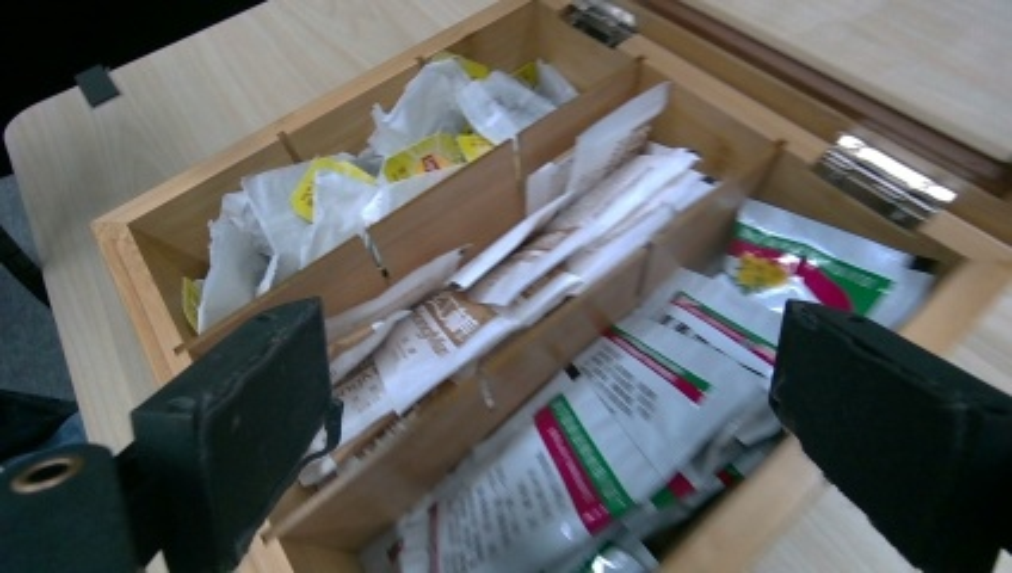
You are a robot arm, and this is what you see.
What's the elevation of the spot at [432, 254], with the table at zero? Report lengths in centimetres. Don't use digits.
Five centimetres.
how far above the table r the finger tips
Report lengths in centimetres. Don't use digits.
Twelve centimetres.
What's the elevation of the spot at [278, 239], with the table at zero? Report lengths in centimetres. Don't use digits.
Five centimetres.
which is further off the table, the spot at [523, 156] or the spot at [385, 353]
The spot at [523, 156].
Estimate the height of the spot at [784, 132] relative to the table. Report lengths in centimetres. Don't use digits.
Seven centimetres.
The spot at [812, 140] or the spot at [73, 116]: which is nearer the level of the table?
The spot at [73, 116].
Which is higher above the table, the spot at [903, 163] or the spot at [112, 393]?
The spot at [903, 163].
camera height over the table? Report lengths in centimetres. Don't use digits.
Twenty-two centimetres.
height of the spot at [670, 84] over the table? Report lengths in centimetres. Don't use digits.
Seven centimetres.
